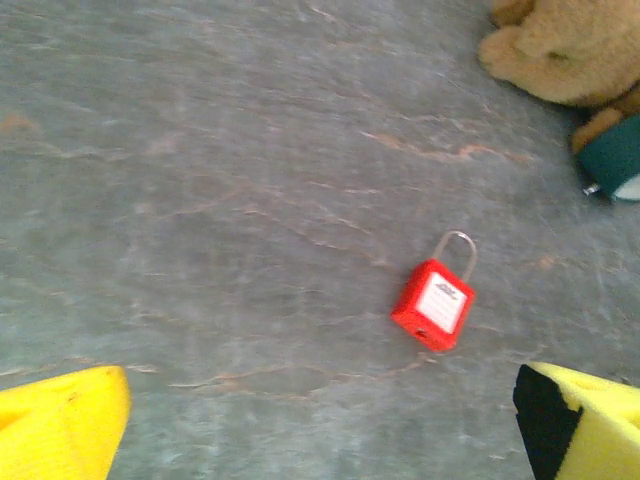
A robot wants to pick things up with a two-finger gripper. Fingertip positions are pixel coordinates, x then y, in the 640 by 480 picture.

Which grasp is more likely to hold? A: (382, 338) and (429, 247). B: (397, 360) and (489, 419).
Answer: A

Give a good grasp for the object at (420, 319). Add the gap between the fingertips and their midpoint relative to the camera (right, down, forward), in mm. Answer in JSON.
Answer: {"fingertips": [[392, 278], [461, 332]], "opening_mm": 60, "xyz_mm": [74, 43, 260]}

